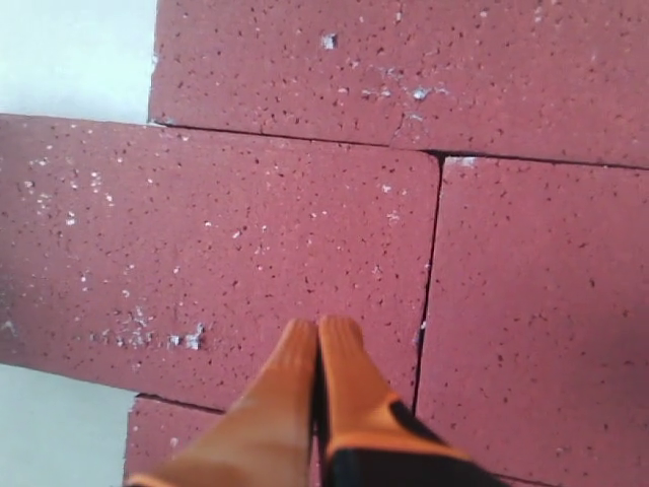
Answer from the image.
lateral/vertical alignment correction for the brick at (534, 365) Right 0.080 meters / down 0.044 meters
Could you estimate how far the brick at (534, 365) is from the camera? Approx. 0.188 meters
